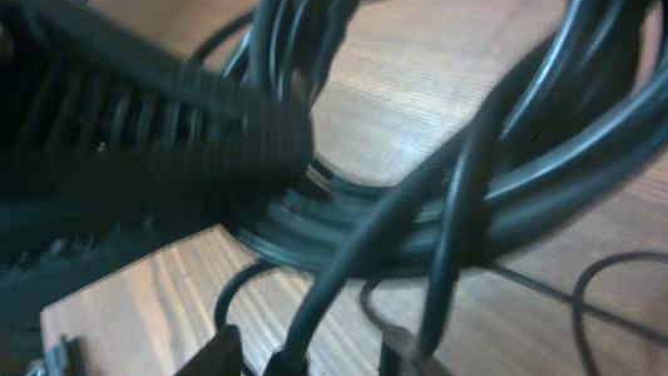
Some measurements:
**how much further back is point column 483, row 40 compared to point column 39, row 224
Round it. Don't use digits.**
Twenty-one centimetres

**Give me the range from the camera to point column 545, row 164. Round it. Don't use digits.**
Seven centimetres

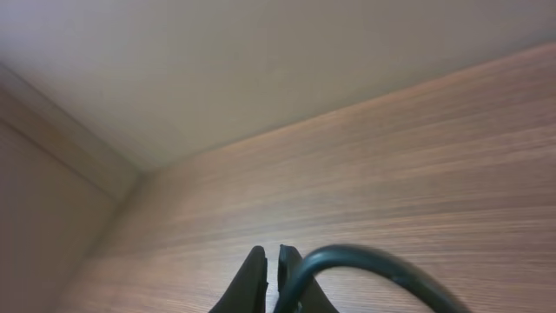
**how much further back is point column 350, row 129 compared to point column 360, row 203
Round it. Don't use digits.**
Ten centimetres

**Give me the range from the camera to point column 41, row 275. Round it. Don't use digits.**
Sixty-two centimetres

